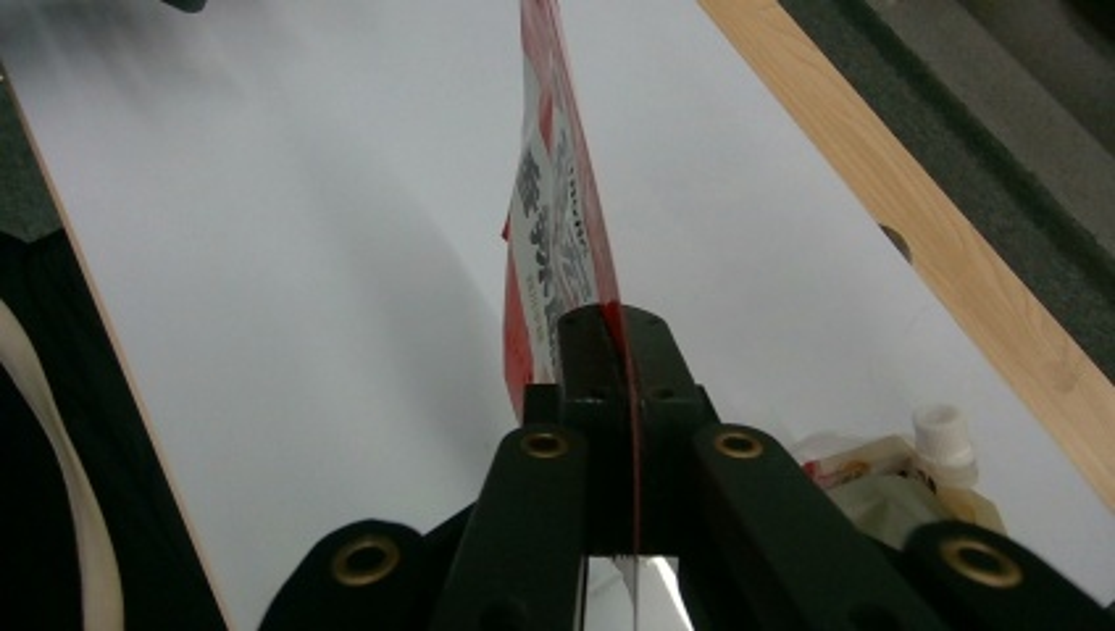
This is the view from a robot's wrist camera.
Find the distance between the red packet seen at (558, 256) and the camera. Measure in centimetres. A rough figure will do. 15
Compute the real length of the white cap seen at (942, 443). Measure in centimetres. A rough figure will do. 3
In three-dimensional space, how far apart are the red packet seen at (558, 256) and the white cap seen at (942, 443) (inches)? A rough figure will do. 7
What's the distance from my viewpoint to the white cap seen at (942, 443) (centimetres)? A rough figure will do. 21
